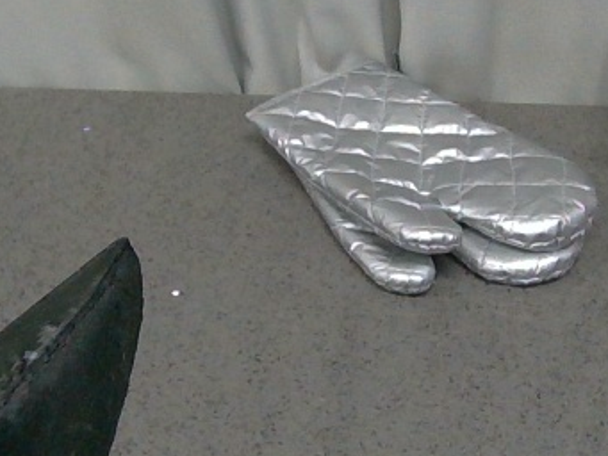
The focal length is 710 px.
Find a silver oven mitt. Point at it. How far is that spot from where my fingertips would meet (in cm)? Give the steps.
Where the fingertips would meet: pixel (435, 253), depth ≈ 10.2 cm
Silver oven mitt: pixel (412, 175), depth ≈ 53.5 cm
Forward = object depth − fingertip depth = 53.5 − 10.2 = 43.3 cm
Right of the fingertips ≈ 2.7 cm
Down from the fingertips ≈ 2.0 cm
Distance = √(forward² + right² + down²) = √(43.3² + 2.7² + 2.0²) = 43.4 cm
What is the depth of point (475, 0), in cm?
62.2
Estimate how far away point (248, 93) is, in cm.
69.6
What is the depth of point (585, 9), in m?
0.636
